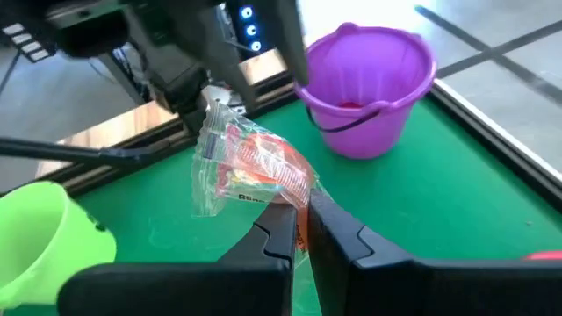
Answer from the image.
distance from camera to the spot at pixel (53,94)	239 cm
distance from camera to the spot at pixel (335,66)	42 cm
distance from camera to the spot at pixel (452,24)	188 cm
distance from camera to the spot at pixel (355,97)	46 cm
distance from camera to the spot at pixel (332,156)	44 cm
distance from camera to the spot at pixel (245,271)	4 cm
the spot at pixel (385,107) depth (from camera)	29 cm
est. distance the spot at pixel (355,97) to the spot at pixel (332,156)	11 cm
